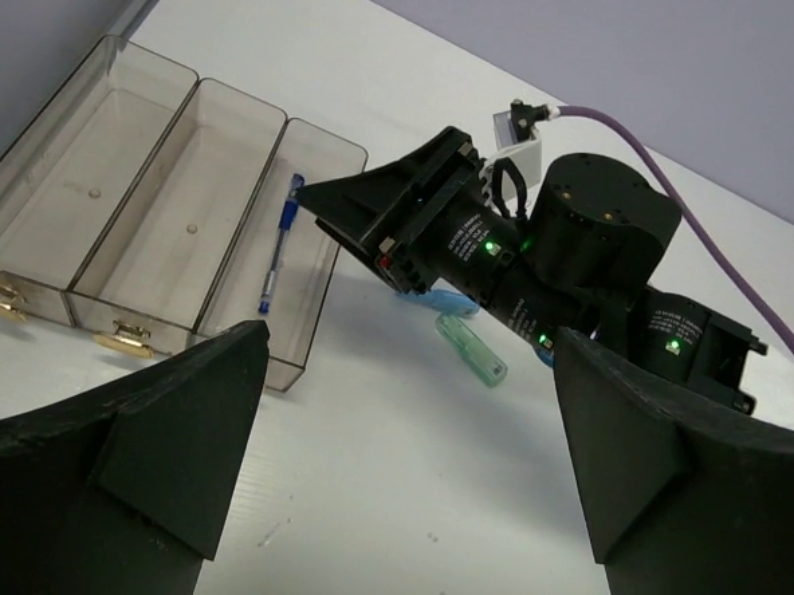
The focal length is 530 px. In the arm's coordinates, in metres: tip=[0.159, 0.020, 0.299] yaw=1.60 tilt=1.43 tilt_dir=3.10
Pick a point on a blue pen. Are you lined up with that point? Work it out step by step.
Blue pen: at (275, 259)
Where the gripper would land if lowered straight down: (244, 483)
Offset right in the image ≈ -0.007 m, ignoring height (the point only appears right of the landing spot because of the viewpoint)
Offset up in the image ≈ 0.187 m
Image right, in the arm's axes = (cos(yaw), sin(yaw)) = (cos(1.60), sin(1.60)) = (-0.029, 1.000)
Image up, in the arm's axes = (-sin(yaw), cos(yaw)) = (-1.000, -0.029)
Move = offset right × image right + offset up × image up = -0.007 × (-0.029, 1.000) + 0.187 × (-1.000, -0.029) = (-0.187, -0.012) m
Goal = tip + move = (0.159, 0.020) + (-0.187, -0.012) = (-0.028, 0.008) m
Length of the move = √((-0.187)² + (-0.012)²) = 0.187 m
Lined up (within 0.02 m)? 0.187 ≥ 0.02, so no
